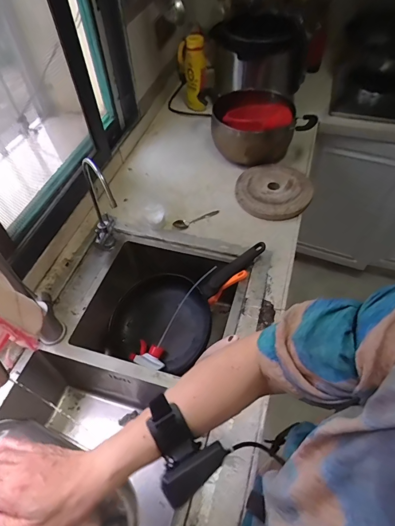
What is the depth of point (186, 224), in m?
0.929
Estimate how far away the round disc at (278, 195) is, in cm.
99.5
